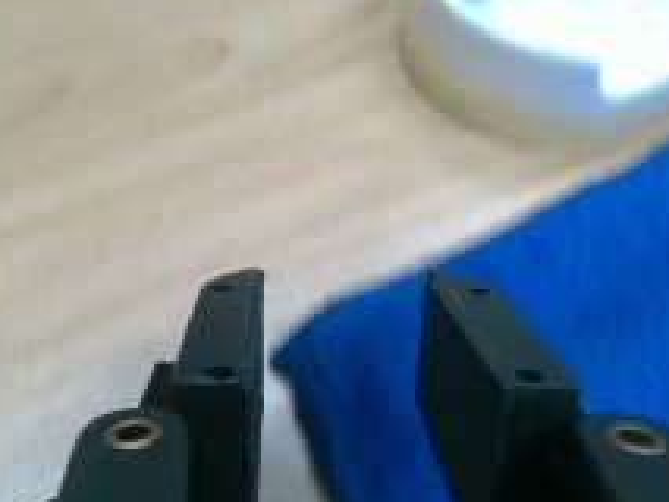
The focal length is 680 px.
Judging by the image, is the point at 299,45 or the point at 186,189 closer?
the point at 186,189

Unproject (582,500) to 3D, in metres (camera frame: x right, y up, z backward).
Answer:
(0.024, -0.024, -0.067)

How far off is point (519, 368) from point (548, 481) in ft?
0.042

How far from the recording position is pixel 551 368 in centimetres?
7.7

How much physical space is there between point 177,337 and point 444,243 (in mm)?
60

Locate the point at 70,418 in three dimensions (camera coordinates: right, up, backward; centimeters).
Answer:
(-4.5, -2.9, -11.1)

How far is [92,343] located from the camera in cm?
12.1

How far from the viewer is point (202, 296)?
0.093 metres

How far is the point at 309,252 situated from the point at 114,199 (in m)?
0.043

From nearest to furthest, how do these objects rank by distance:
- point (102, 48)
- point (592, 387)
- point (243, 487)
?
1. point (243, 487)
2. point (592, 387)
3. point (102, 48)

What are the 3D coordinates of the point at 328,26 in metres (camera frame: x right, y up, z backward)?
(-0.002, 0.061, -0.190)

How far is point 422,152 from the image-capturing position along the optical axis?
0.164 meters

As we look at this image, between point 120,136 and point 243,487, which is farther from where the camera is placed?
point 120,136

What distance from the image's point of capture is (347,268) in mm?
140

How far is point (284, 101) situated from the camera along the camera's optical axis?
0.169m

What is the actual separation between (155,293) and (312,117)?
62 mm

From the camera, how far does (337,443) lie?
4.51 inches

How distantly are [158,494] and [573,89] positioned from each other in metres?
0.135

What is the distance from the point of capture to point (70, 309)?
124 millimetres

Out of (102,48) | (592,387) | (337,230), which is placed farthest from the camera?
(102,48)

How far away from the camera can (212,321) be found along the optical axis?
85 mm

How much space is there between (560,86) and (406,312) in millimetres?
66

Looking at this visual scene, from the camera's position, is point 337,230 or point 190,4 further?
point 190,4
